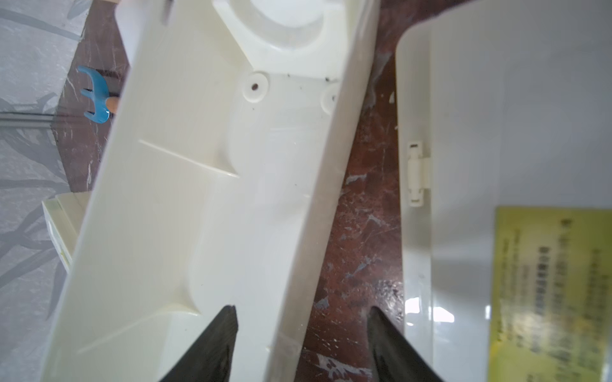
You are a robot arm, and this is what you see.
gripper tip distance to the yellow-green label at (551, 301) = 9.3 centimetres
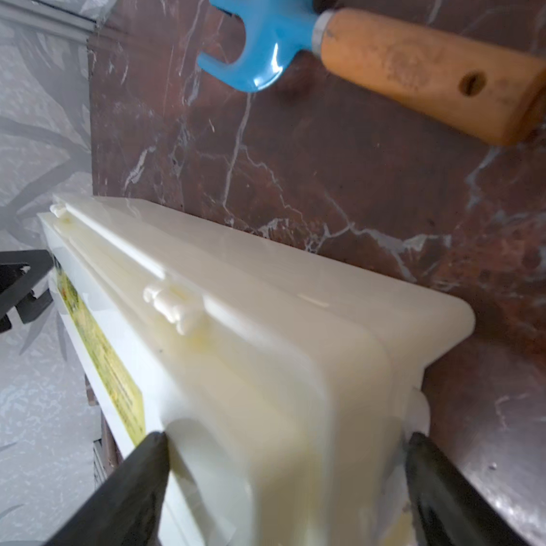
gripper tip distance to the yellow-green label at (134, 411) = 5.6 centimetres
